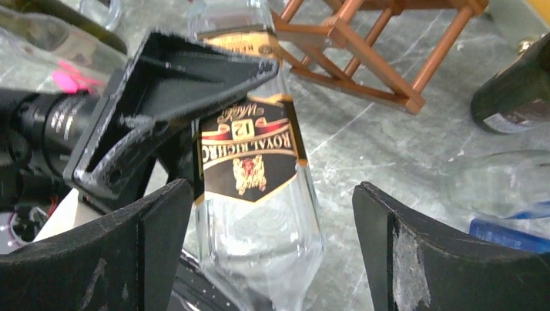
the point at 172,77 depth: 0.19 metres
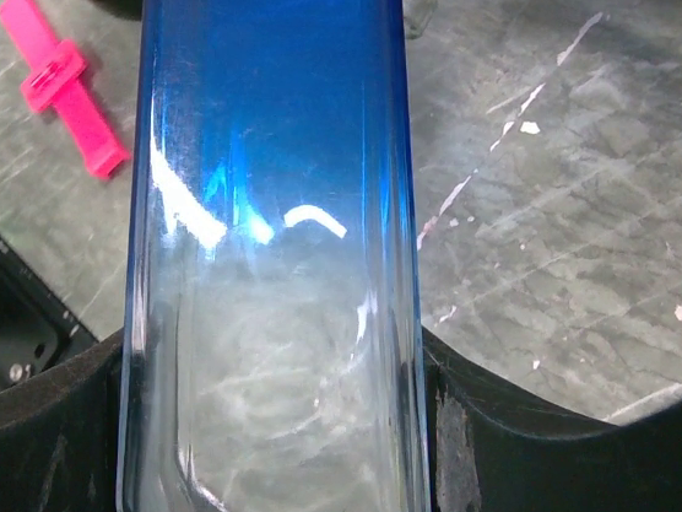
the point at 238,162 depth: 0.11 metres
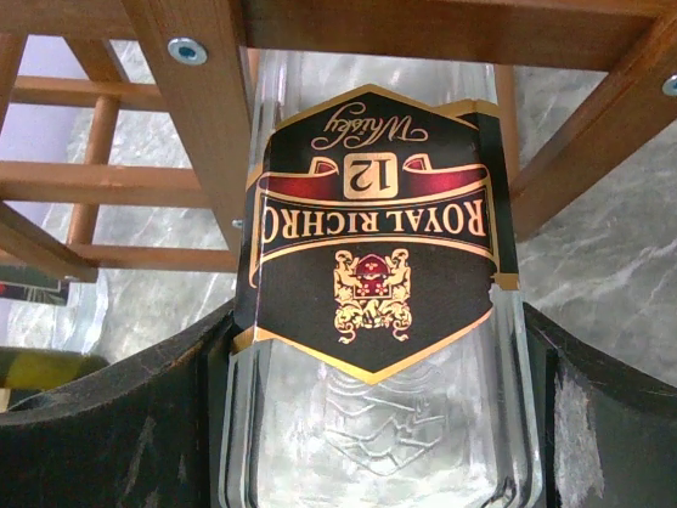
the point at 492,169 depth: 0.12 metres
